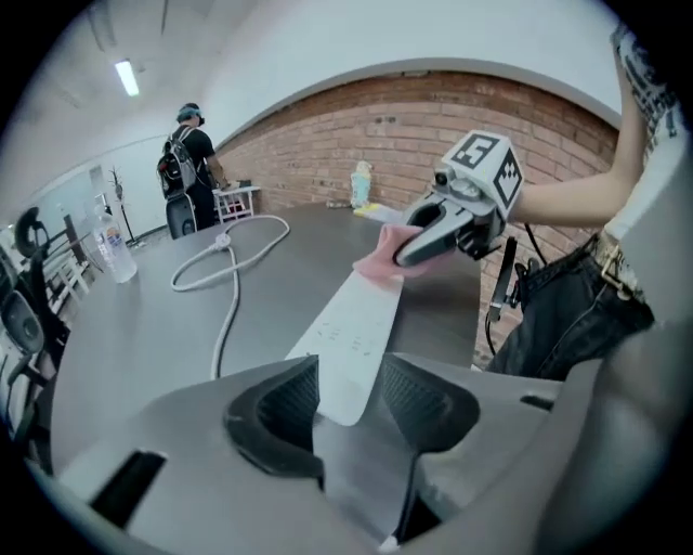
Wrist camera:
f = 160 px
Input: How far do you reckon the spot at pixel (350,189) is from the spot at pixel (214,265)?
(A) 84.9 cm
(B) 185.9 cm
Output: (A) 84.9 cm
Input: distance from camera to the spot at pixel (269,136)?
(A) 559.2 cm
(B) 117.2 cm
(C) 256.0 cm
(D) 1221.5 cm
Output: (B) 117.2 cm
Input: Depth estimate for the spot at pixel (373,230), please.
(A) 162.2 cm
(B) 283.8 cm
(C) 92.7 cm
(D) 53.0 cm
Output: (D) 53.0 cm
